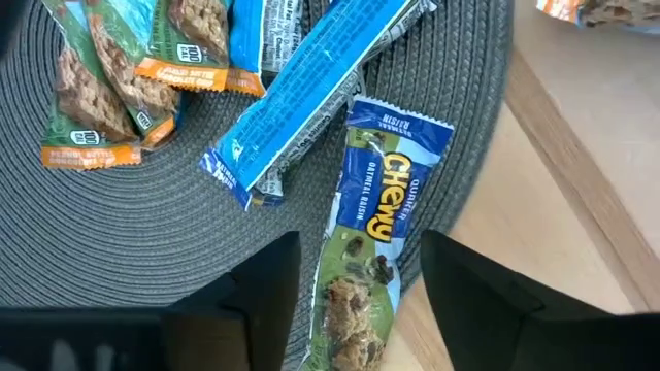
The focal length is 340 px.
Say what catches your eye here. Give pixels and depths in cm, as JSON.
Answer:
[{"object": "blue-and-green Chewy bar", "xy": [368, 247], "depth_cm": 13.2}]

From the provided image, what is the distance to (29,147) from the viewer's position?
19.8 cm

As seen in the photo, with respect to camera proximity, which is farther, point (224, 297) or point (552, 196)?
point (552, 196)

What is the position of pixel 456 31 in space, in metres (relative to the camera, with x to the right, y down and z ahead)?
(0.053, -0.068, 0.142)

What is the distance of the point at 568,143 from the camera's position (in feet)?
0.445

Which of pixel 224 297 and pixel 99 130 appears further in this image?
pixel 99 130

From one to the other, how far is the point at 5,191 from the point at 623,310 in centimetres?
33.3

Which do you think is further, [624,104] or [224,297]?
[624,104]

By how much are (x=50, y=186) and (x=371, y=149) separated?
0.643 feet

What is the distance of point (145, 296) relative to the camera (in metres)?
0.188

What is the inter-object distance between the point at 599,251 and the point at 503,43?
0.311ft

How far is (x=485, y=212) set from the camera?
145 mm

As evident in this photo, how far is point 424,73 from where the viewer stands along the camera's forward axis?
0.147 metres

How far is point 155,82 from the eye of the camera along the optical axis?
151 millimetres

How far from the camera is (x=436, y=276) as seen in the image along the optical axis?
0.301ft

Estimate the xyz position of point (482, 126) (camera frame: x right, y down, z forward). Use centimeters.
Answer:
(6.4, -2.7, 14.2)

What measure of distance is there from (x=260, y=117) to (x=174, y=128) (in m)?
0.051

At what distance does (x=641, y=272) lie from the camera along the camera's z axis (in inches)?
5.26
